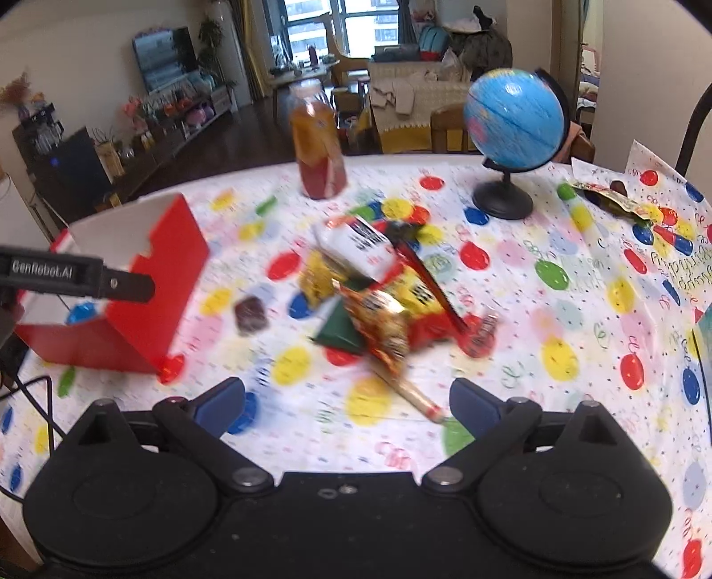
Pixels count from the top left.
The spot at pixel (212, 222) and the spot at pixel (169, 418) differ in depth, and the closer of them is the spot at pixel (169, 418).
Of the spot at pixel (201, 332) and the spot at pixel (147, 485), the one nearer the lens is the spot at pixel (147, 485).
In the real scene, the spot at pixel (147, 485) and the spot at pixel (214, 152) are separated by 340 centimeters, point to point.
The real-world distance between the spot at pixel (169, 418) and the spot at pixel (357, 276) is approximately 31 centimeters.
